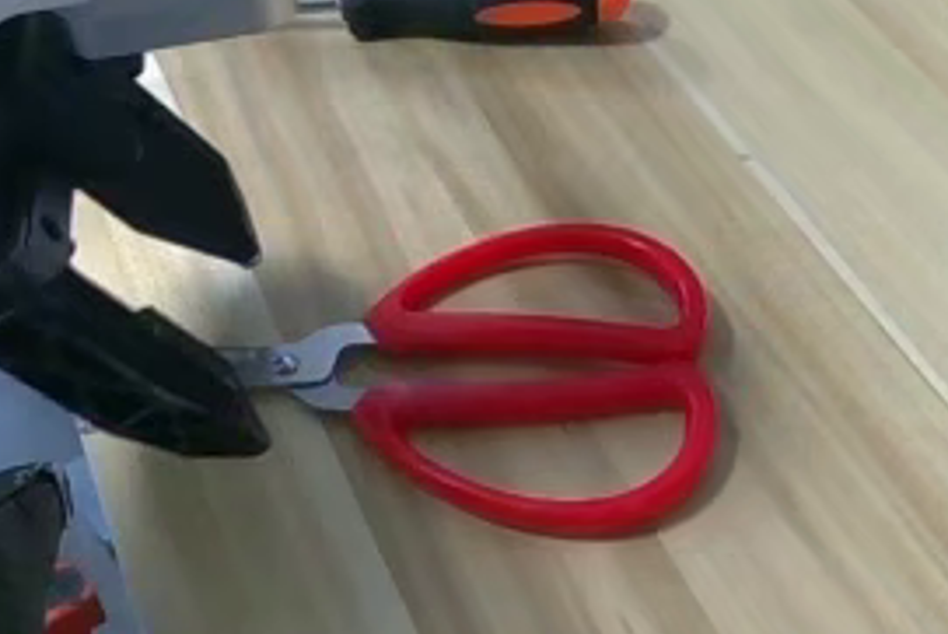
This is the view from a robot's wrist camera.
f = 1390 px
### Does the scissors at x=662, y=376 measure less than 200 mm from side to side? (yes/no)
Yes

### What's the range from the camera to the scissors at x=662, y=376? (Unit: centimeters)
32.1 cm or so.

